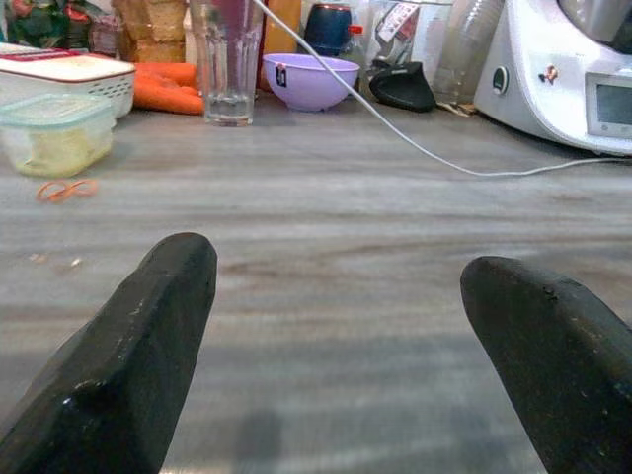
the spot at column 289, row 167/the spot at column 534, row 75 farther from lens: the spot at column 534, row 75
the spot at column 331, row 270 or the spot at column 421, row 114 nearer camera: the spot at column 331, row 270
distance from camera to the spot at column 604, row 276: 0.26 m
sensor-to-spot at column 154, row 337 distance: 0.06 m
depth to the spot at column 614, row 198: 0.39 m
